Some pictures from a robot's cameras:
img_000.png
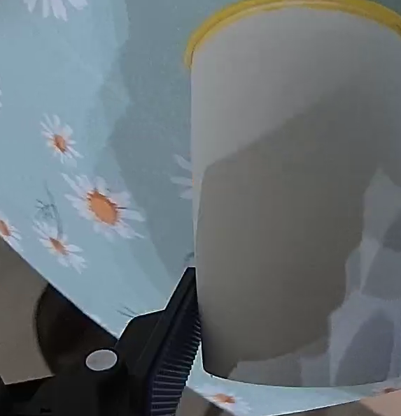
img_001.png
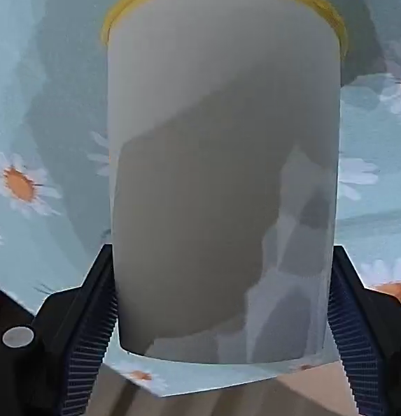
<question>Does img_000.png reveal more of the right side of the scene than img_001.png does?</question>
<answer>No.</answer>
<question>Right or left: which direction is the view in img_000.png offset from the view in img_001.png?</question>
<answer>Left.</answer>
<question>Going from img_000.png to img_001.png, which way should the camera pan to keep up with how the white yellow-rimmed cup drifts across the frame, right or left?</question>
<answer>Left.</answer>
